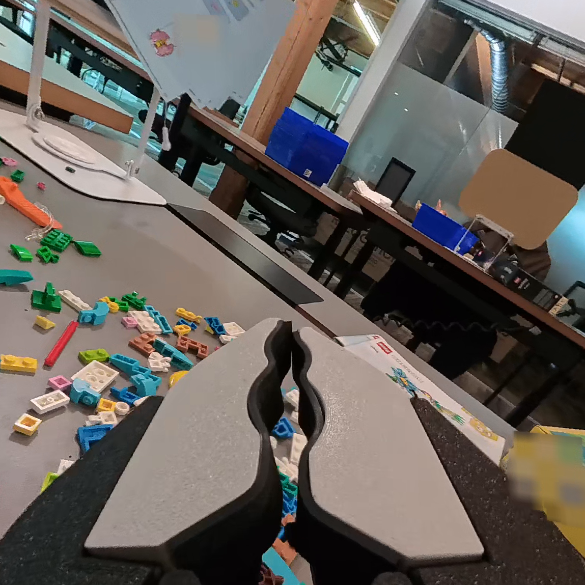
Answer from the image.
Question: Give me the depth of the white stand at pixel (65, 147).
A) 229.8 centimetres
B) 56.0 centimetres
C) 465.5 centimetres
D) 113.5 centimetres
Answer: B

Question: How much larger is the depth of pixel (62, 138) than that of pixel (149, 524)?
A) 103.6 centimetres
B) 55.1 centimetres
Answer: B

Question: How far off is pixel (170, 383) from the white stand at pixel (65, 147)?
A) 44.0 centimetres
B) 73.5 centimetres
Answer: A

